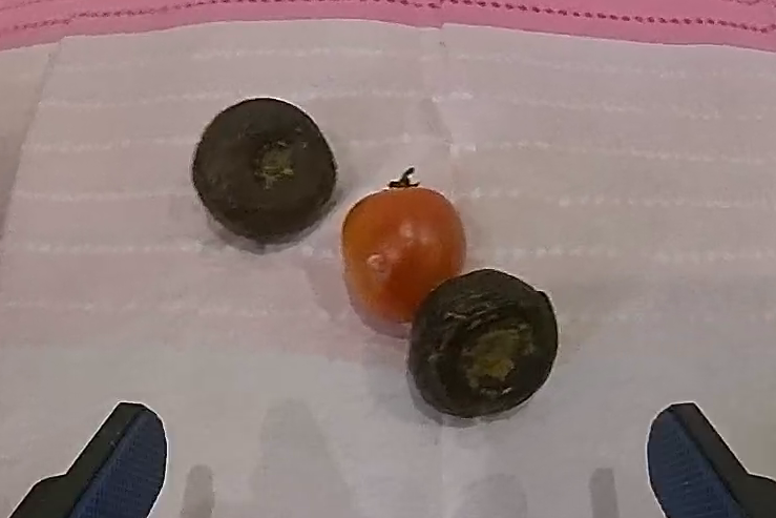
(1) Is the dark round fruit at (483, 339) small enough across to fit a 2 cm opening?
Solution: no
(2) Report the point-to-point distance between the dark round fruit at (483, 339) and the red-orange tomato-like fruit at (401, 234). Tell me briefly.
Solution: Looks like 3.3 cm.
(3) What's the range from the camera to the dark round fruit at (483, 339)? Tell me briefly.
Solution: Roughly 14.3 cm from the viewpoint.
